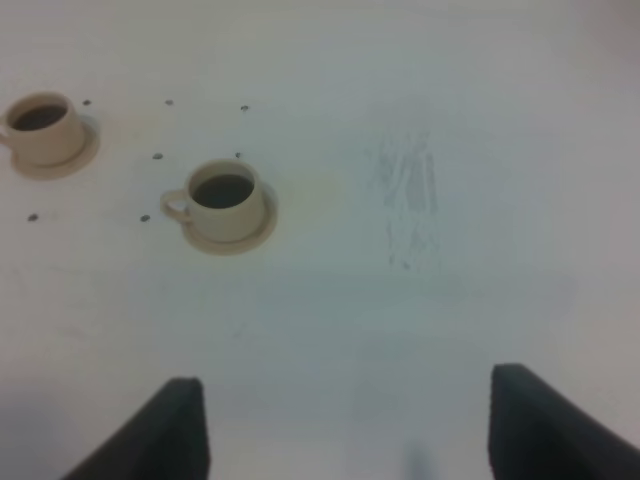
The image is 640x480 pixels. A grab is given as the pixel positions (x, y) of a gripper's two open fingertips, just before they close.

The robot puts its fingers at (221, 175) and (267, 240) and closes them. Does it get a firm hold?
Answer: Yes

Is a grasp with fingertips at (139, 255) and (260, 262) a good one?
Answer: No

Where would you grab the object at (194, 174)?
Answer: [[174, 232], [269, 187]]

